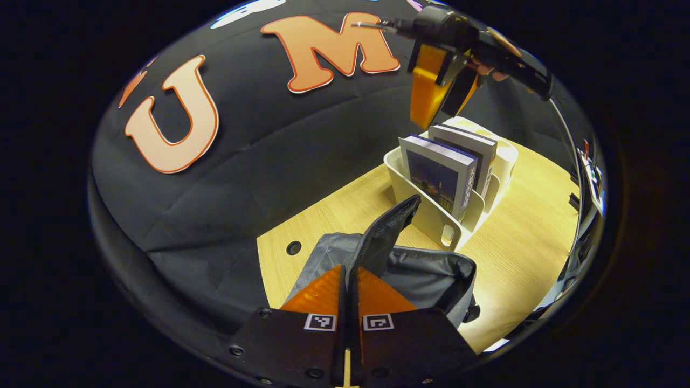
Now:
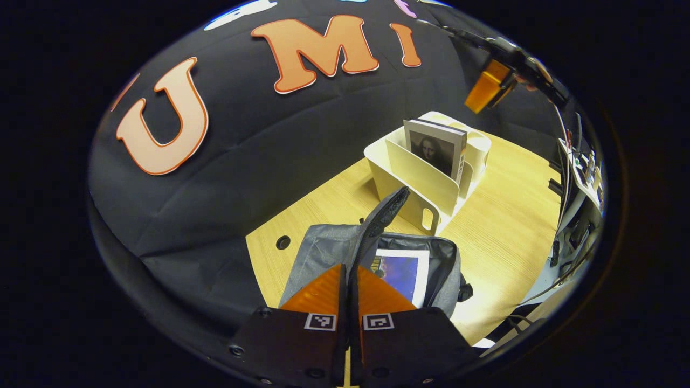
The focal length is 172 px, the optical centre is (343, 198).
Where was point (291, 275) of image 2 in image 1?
[299, 280]
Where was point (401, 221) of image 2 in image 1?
[418, 234]
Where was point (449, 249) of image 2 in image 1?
[468, 268]
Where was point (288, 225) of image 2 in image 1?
[300, 230]
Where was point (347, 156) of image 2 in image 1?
[366, 161]
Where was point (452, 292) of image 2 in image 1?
[459, 313]
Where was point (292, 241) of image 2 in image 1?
[304, 247]
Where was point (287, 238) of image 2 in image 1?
[298, 243]
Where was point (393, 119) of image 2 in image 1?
[416, 124]
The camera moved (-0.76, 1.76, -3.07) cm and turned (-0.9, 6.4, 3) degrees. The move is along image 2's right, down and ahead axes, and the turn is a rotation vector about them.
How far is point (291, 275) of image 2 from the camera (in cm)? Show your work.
Same point in image 1: (299, 280)
Lens distortion: too large to triangulate
Depth ~ 40.3 cm
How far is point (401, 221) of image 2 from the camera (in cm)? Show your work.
Same point in image 1: (418, 234)
Lens distortion: too large to triangulate
Depth ~ 45.8 cm
